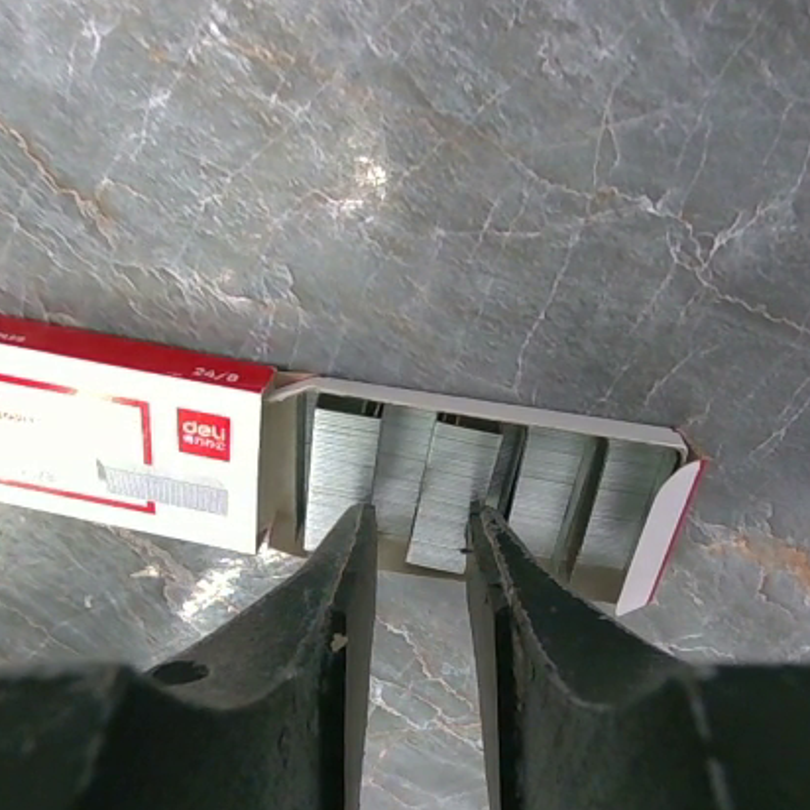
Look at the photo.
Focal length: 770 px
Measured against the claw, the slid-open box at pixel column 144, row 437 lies left.
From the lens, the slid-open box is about 14.1 cm away.
